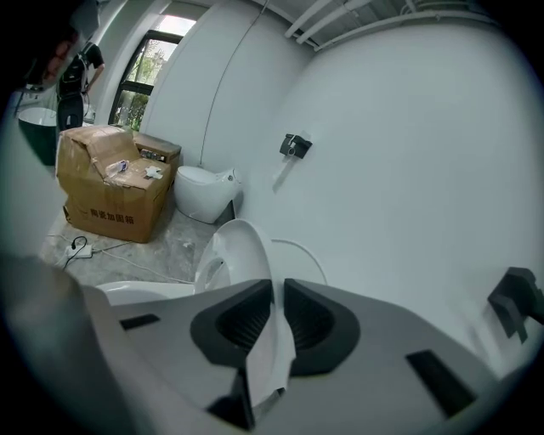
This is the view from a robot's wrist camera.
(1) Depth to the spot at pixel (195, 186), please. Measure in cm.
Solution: Somewhere near 106.1 centimeters.
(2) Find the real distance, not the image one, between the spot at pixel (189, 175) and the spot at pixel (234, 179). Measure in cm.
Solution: approx 44.5 centimeters
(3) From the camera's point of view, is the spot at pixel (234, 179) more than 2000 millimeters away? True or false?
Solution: False.
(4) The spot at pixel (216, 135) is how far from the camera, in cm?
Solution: The depth is 137.5 centimeters.
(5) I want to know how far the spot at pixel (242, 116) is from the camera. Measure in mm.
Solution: Close to 1338 millimeters.
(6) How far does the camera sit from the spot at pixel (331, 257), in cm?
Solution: About 44.7 centimeters from the camera.
